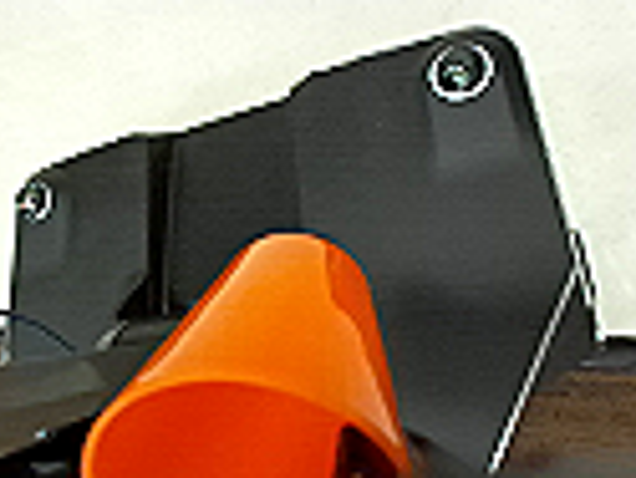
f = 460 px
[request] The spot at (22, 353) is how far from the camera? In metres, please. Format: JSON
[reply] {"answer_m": 0.551}
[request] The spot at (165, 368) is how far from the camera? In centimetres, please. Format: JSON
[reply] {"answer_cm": 9.2}
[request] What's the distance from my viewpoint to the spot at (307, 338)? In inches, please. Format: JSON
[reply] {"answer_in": 4.2}
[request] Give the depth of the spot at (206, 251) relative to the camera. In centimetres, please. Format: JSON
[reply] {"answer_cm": 52.3}
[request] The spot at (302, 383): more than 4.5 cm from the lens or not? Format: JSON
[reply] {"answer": true}
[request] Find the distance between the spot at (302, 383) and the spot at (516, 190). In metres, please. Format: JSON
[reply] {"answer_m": 0.354}
